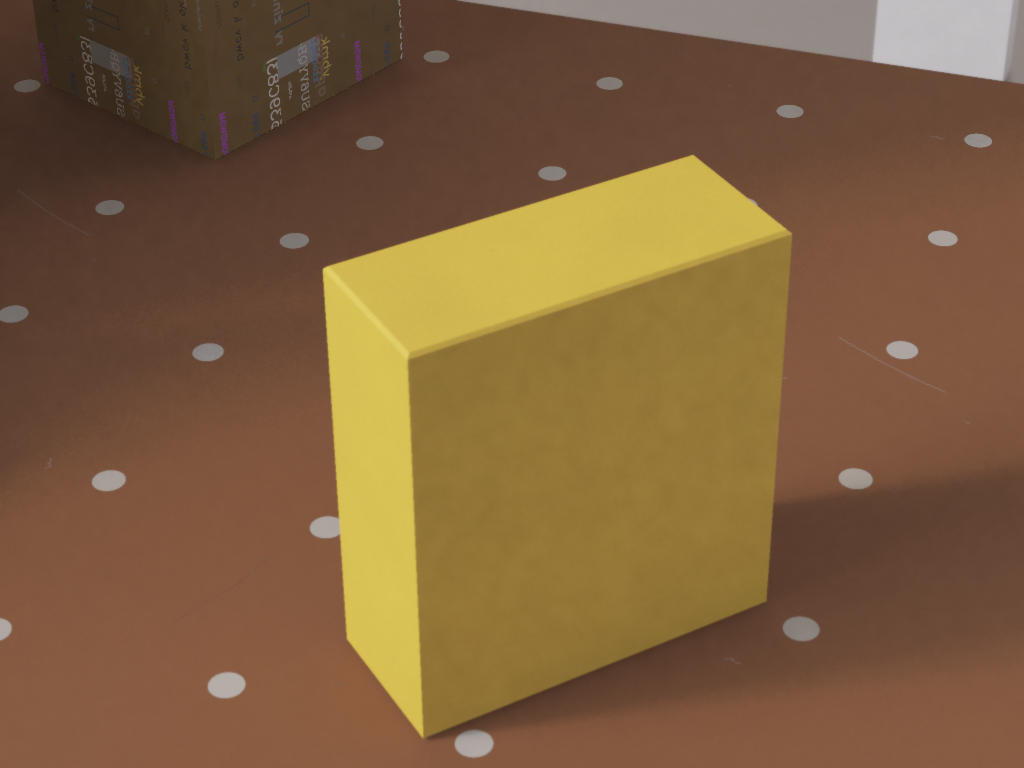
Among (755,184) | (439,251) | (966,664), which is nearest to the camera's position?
(439,251)

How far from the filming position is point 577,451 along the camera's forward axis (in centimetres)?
44.9

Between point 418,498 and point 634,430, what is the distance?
0.153 ft

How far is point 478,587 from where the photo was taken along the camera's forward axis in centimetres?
45.5

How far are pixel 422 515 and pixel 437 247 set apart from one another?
50mm

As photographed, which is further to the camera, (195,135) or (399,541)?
(195,135)

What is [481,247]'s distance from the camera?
1.455 feet

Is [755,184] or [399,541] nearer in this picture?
[399,541]

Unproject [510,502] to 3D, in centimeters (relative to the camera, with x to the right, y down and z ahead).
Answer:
(0.0, 2.2, 44.7)

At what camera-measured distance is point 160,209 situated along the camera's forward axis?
633mm

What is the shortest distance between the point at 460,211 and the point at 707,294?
0.195 meters

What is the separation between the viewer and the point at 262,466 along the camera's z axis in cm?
54.2

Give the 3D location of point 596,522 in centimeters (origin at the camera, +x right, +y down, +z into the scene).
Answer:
(1.6, 2.7, 46.2)

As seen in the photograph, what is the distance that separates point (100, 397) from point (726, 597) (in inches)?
6.45

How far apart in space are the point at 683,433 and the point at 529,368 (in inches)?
1.74

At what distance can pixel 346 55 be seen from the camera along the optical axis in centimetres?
67.9

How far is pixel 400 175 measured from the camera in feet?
2.120

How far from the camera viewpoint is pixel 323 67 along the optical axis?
2.208 feet

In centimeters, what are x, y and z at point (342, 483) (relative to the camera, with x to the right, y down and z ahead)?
(-3.3, 1.9, 46.6)

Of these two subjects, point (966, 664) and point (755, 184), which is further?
point (755, 184)

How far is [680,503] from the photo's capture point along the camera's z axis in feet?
1.547

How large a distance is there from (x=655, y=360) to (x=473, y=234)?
0.042m

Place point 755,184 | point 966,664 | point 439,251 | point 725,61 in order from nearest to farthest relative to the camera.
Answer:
point 439,251
point 966,664
point 755,184
point 725,61
